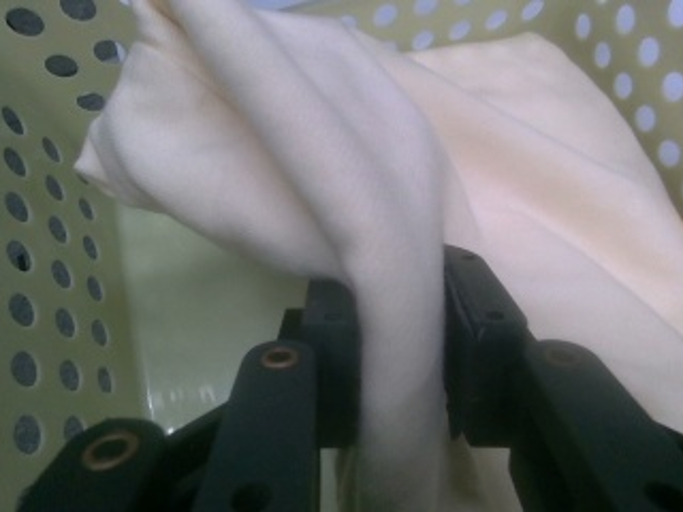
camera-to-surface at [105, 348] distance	144 millimeters
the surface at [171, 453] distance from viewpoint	60 millimeters
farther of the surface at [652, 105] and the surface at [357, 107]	The surface at [652, 105]
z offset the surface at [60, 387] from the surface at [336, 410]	41 millimeters
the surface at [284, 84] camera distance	85 millimeters
